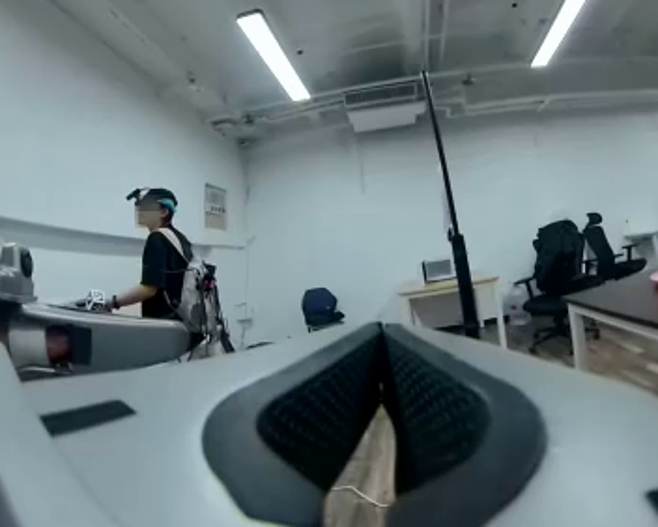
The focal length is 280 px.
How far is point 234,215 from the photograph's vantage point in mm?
3772

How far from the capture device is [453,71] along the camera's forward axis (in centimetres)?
223.9

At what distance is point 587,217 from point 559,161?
853mm

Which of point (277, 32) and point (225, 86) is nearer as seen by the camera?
point (277, 32)

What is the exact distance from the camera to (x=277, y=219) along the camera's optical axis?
387.7 centimetres

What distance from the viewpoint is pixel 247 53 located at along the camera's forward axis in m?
2.401

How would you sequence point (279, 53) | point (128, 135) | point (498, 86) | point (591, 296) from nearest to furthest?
point (591, 296), point (279, 53), point (128, 135), point (498, 86)

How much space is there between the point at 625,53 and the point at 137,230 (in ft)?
22.414

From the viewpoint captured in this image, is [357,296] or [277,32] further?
[357,296]

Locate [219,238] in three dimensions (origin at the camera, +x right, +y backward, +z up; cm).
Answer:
(-135.9, -351.8, 27.2)

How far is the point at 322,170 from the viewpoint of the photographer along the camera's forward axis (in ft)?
12.126

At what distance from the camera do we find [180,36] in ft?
6.728

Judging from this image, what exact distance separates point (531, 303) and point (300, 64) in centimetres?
353.0

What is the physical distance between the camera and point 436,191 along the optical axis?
3296 millimetres

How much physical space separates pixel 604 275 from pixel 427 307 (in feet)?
7.296

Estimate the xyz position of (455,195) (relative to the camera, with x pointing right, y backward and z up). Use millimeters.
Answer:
(1577, -3223, 812)

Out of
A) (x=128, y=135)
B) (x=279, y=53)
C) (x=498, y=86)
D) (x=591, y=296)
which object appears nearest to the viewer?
(x=591, y=296)

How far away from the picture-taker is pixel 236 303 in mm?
3750

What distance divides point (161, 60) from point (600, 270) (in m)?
5.296

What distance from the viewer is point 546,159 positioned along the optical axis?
281.3 centimetres

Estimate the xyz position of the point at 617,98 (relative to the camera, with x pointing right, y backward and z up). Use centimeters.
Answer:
(416.1, -225.4, 215.0)

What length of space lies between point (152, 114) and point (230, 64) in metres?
0.982

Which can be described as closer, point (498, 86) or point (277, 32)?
point (277, 32)
